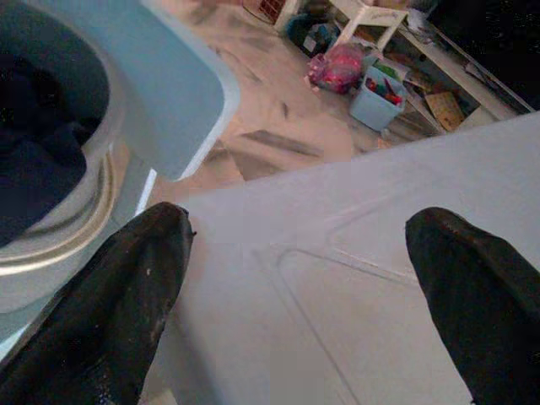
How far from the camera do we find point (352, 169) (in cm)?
18.4

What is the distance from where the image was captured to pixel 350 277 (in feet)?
0.458

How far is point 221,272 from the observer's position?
0.111 m

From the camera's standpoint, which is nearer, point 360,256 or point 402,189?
point 360,256

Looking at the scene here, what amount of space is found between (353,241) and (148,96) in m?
0.385

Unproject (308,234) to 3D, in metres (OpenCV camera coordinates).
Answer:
(0.016, 0.016, 0.145)

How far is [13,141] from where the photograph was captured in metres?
0.265

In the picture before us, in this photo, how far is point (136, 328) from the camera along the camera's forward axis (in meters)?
0.069

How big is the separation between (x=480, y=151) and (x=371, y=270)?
7.63 inches

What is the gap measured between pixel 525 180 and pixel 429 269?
254mm

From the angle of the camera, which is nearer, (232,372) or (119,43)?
(232,372)

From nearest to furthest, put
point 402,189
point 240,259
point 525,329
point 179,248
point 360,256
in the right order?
point 525,329 < point 179,248 < point 240,259 < point 360,256 < point 402,189

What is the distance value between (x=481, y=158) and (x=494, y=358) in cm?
24.3

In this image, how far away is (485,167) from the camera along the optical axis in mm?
261

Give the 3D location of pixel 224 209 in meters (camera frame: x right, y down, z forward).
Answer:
(-0.017, 0.004, 0.126)

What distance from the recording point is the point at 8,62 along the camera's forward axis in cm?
37.9

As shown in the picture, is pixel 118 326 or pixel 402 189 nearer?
pixel 118 326

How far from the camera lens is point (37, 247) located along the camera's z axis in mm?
323

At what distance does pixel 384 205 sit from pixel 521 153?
21.6cm

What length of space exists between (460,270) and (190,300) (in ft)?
0.238

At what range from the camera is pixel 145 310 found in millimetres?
72

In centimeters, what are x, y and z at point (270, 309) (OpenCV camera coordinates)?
(0.0, 3.6, 11.1)

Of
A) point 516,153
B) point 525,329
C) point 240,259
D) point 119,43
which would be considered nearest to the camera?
point 525,329
